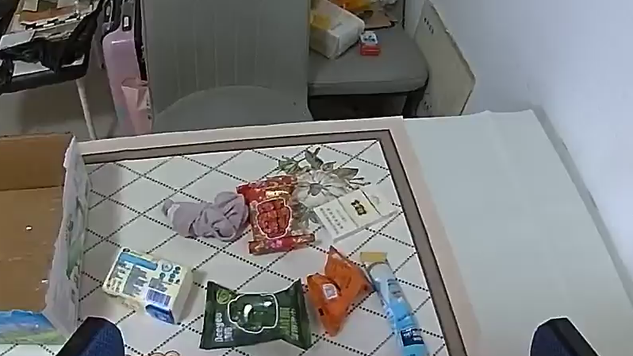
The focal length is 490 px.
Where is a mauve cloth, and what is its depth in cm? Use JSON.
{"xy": [222, 217], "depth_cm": 61.5}
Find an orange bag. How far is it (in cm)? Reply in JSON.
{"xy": [341, 285], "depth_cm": 56.9}
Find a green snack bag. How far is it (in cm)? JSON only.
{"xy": [235, 317], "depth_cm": 54.5}
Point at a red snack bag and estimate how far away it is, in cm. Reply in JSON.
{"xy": [271, 199], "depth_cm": 65.5}
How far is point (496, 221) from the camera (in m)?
0.712
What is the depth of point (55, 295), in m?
0.460
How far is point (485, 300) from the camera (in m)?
0.631
